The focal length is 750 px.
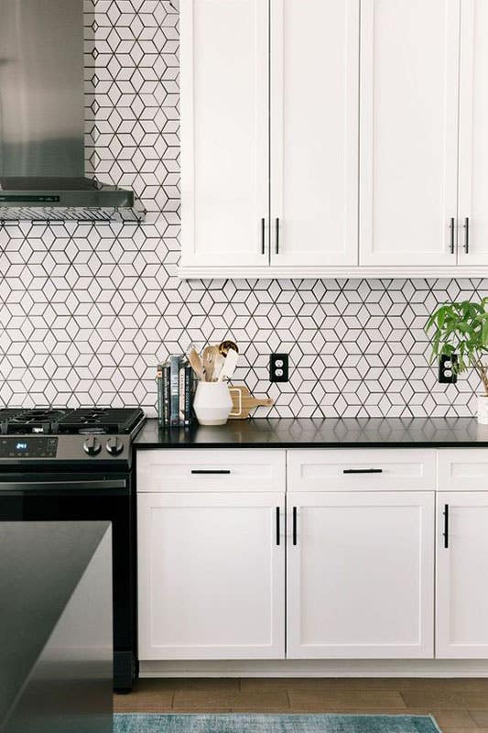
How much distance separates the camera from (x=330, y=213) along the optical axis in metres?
3.01

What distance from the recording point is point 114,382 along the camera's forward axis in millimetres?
3365

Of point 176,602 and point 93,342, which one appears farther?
point 93,342

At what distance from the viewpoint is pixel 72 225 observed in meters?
3.33

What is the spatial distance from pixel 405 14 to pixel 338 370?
4.86 ft

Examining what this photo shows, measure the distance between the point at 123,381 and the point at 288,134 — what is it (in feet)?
4.21

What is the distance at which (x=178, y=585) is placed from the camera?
2.77 metres

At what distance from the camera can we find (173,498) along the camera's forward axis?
275 centimetres

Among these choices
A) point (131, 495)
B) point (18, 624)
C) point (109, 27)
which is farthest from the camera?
point (109, 27)

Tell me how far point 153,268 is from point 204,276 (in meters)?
0.40

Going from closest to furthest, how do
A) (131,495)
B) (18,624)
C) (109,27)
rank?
1. (18,624)
2. (131,495)
3. (109,27)

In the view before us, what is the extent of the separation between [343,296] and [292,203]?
1.82 feet

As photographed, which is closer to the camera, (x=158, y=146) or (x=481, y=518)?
(x=481, y=518)

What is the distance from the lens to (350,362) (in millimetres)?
3369

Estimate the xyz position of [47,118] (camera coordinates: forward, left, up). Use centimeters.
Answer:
(300, 79, 99)

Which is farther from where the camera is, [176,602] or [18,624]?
[176,602]

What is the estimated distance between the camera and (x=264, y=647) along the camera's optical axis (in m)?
2.78

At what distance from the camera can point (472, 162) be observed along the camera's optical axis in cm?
300

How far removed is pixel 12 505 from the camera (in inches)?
105

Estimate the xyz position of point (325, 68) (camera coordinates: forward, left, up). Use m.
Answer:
(2.97, -0.32, 1.18)

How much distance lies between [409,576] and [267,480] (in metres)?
0.64

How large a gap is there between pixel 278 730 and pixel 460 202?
6.81 ft

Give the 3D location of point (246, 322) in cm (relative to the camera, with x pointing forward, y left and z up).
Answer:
(337, -1, 20)
